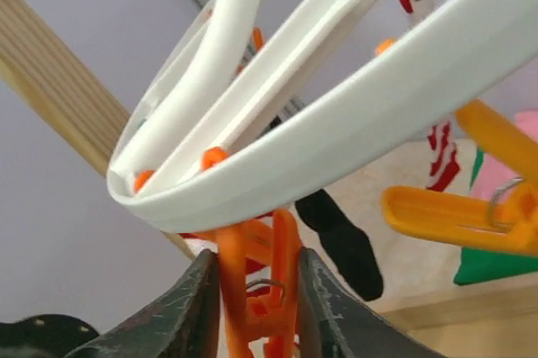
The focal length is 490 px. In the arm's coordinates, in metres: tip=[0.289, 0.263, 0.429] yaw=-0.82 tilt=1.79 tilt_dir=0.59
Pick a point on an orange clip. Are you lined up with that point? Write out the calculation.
Orange clip: pixel (259, 306)
Spot straight below the gripper: (261, 258)
Offset right in the image ~ -0.006 m
Offset up in the image ~ -0.011 m
Image right, in the arm's axes = (cos(yaw), sin(yaw)) = (cos(-0.82), sin(-0.82)) = (0.682, -0.731)
Image up, in the arm's axes = (-sin(yaw), cos(yaw)) = (0.731, 0.682)
Move = offset right * image right + offset up * image up = -0.006 * (0.682, -0.731) + (-0.011) * (0.731, 0.682) = (-0.012, -0.003) m
New position = tip + move = (0.289, 0.263) + (-0.012, -0.003) = (0.277, 0.260) m
Distance to move = sqrt((-0.012)**2 + (-0.003)**2) = 0.012 m
Lined up (within 0.02 m)? 0.012 < 0.02, so yes
